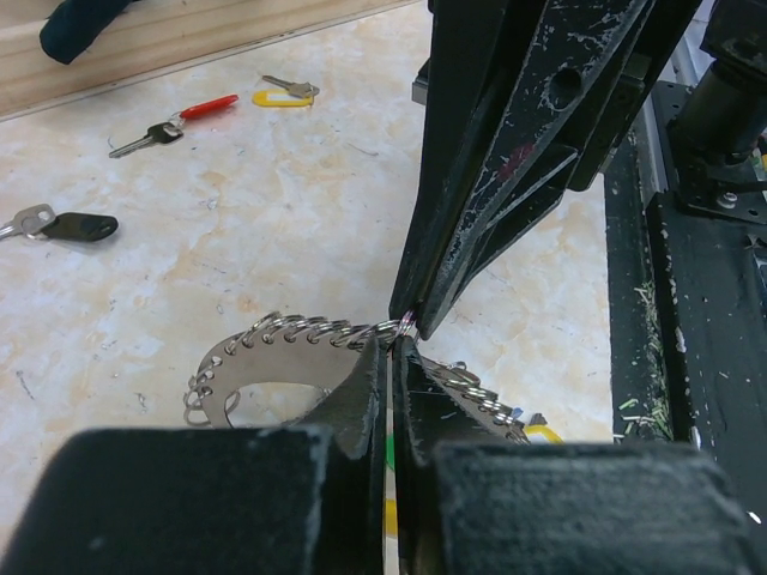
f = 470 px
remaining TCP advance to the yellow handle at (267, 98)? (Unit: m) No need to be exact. 0.29
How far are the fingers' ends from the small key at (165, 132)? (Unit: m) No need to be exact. 0.29
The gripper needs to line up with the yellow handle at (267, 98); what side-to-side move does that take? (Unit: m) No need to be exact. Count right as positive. -0.11
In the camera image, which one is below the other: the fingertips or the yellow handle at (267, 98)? the fingertips
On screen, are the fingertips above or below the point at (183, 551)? above
